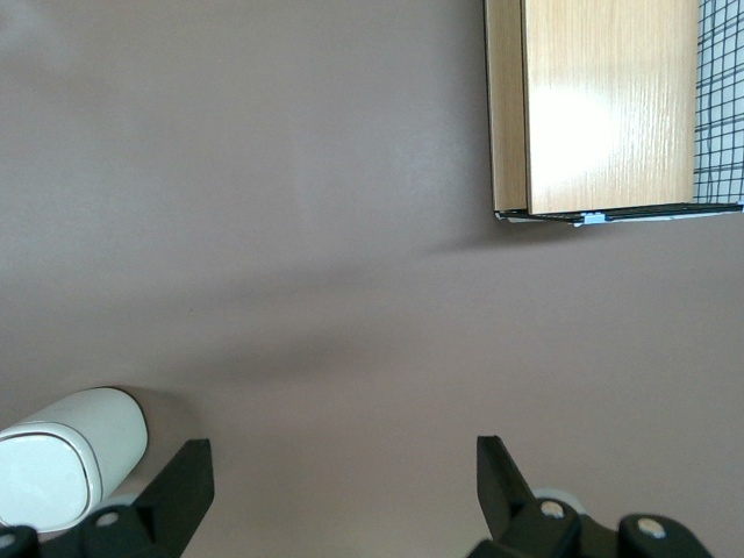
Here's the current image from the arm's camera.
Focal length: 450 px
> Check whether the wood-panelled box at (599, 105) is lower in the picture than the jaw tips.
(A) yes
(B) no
B
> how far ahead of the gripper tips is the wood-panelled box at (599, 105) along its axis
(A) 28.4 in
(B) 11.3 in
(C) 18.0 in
B
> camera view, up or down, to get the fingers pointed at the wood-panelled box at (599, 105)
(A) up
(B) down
A
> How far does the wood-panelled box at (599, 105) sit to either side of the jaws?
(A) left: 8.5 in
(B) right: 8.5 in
B
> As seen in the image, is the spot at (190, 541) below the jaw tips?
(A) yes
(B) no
A
